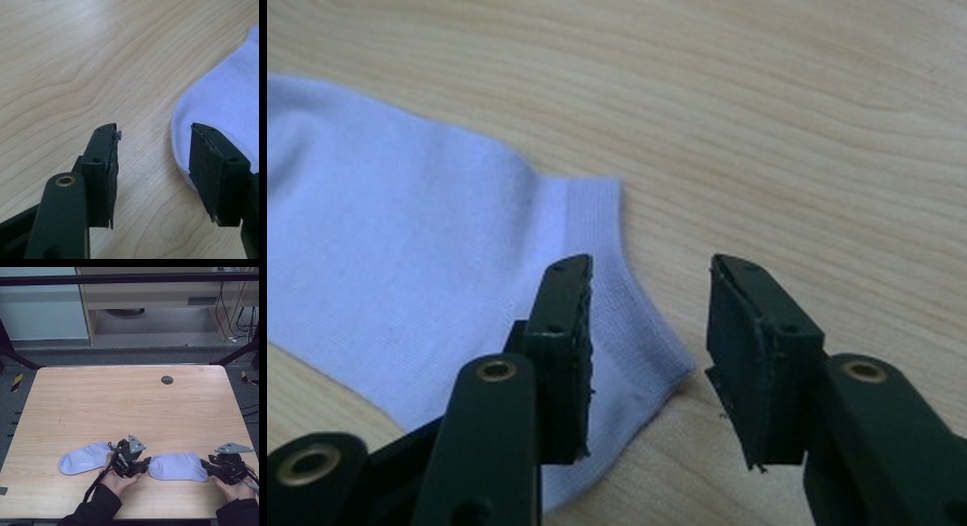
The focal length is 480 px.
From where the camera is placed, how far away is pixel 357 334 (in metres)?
0.133

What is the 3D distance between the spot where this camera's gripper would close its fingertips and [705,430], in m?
0.039

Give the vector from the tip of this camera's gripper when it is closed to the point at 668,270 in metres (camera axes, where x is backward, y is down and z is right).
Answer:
(-0.027, -0.004, 0.008)

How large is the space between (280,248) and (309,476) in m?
0.119

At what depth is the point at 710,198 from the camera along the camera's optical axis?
5.89 inches

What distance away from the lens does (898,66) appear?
171 millimetres

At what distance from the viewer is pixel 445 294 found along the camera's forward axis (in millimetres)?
137

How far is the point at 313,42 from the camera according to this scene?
187 millimetres

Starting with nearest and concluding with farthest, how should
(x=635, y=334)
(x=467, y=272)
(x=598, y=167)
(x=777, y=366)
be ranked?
1. (x=777, y=366)
2. (x=635, y=334)
3. (x=467, y=272)
4. (x=598, y=167)

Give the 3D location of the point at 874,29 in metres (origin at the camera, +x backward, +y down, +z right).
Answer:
(-0.179, -0.088, 0.097)

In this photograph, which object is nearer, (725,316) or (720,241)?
(725,316)

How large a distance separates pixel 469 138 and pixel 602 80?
5.4 centimetres

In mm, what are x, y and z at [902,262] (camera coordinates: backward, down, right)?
(-138, 0, 83)

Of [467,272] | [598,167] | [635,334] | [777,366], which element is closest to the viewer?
[777,366]

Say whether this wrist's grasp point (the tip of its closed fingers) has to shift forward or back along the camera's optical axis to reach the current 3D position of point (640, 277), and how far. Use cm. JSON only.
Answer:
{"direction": "forward", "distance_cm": 2.5}

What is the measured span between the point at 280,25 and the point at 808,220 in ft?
0.721

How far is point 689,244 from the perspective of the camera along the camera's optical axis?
143 millimetres

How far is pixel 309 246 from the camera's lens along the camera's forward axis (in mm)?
145

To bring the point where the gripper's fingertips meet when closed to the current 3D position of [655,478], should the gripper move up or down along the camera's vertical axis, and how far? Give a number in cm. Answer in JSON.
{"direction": "down", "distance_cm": 4.6}

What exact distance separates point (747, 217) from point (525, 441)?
110 millimetres

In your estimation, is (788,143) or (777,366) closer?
(777,366)

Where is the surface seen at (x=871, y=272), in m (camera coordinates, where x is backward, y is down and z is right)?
(-0.137, 0.003, 0.073)

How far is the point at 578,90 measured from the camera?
17.1 cm

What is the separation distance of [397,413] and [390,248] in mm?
51

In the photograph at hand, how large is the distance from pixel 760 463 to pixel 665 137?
0.368 feet

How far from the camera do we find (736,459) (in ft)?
0.382

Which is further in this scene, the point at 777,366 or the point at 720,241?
the point at 720,241
